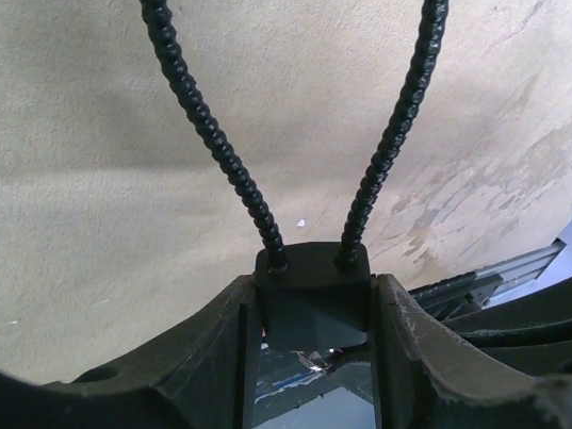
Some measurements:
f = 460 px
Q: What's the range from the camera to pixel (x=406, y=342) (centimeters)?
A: Looks like 8.8 centimeters.
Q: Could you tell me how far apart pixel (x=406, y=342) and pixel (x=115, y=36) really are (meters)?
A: The distance is about 0.107 meters.
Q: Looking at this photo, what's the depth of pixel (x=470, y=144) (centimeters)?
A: I'd say 27.7 centimeters.
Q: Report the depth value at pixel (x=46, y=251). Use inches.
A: Estimated at 6.4 inches.
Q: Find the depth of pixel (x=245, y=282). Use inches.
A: Somewhere near 5.3 inches.
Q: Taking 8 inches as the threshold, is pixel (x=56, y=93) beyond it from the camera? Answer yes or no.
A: no
